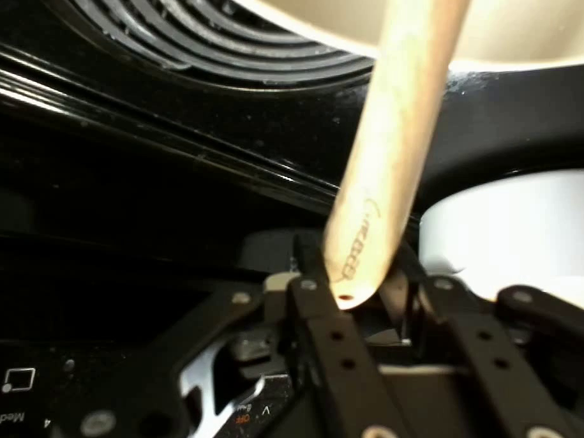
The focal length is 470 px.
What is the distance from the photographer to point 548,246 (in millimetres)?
404

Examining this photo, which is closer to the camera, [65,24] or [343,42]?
[343,42]

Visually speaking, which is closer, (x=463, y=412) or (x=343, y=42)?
(x=463, y=412)

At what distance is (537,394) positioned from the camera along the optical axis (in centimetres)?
8.1

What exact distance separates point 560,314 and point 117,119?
0.900 ft

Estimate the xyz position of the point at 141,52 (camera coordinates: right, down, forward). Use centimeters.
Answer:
(-7.8, -8.6, 23.8)

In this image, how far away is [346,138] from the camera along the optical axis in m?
0.377

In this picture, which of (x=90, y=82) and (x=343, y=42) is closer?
(x=343, y=42)

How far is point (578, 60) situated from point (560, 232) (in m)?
0.272

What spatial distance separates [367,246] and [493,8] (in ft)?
0.325

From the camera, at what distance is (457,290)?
127 mm

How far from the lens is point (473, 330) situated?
101 millimetres

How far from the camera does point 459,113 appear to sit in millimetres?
352

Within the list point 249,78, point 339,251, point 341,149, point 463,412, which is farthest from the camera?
point 341,149

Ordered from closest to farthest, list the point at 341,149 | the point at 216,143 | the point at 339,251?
the point at 339,251 < the point at 216,143 < the point at 341,149

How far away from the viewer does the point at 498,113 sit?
356mm

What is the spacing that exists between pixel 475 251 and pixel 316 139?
184 millimetres

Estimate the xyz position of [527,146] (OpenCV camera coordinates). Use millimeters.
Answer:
(203, -63, 416)

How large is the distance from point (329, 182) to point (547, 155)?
0.198 m

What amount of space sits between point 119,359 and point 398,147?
21.6cm

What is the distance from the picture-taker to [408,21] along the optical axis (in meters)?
0.127

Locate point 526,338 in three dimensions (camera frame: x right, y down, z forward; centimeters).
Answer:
(5.8, 3.0, 11.9)

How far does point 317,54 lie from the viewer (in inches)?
9.78
